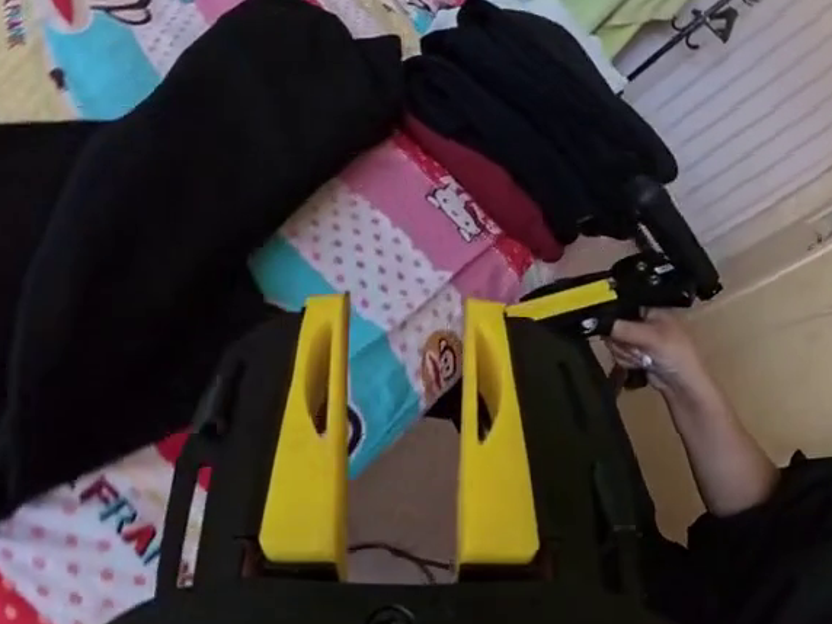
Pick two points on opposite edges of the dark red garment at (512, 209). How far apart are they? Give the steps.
Physical size ≈ 25.6 cm
Edges: (438, 134), (559, 256)
Size in pixels = √((559 − 438)² + (256 − 134)²) = 172 px
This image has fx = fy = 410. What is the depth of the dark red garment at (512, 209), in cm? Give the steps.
Depth = focal length × physical size / size in pixels = 410 × 25.6 / 172 = 61.0 cm
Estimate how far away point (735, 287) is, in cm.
165.6
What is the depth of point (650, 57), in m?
1.78
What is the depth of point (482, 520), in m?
0.07
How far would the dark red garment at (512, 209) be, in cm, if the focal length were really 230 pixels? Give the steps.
Depth = focal length × physical size / size in pixels = 230 × 25.6 / 172 = 34.2 cm
